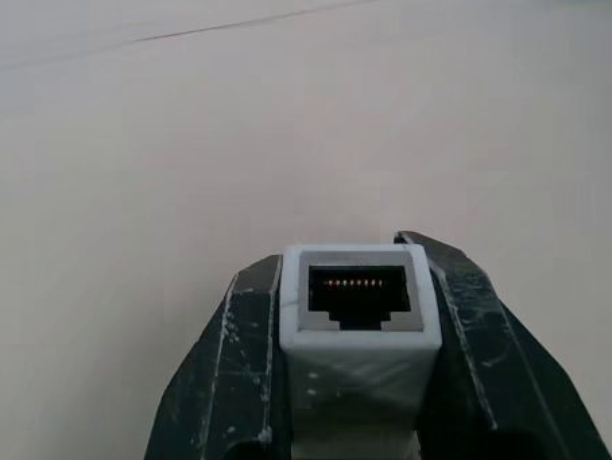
Question: How far apart are the white coupler near [357, 304] and the spot at pixel [252, 391] in real space, point to point?
a: 21 millimeters
b: 37 millimeters
Answer: a: 21 millimeters

Question: How far into the scene is the white coupler near [357, 304], counting from the camera?
a: 127 millimeters
b: 75 millimeters
c: 215 millimeters
Answer: b: 75 millimeters

Question: Find the distance between the spot at pixel [270, 363] and the spot at pixel [399, 362].
a: 17 millimeters
b: 36 millimeters
Answer: a: 17 millimeters

Question: The spot at pixel [353, 412] is how far from the camera?
a: 76 millimeters
b: 43 millimeters
Answer: a: 76 millimeters

Question: How much distance separates the camera from the spot at pixel [541, 377]?
a: 32 millimeters
b: 61 millimeters
Answer: b: 61 millimeters

Question: How far is the spot at pixel [399, 362] from where the picture was taken?
a: 36 millimeters
b: 19 millimeters
c: 68 millimeters
Answer: c: 68 millimeters

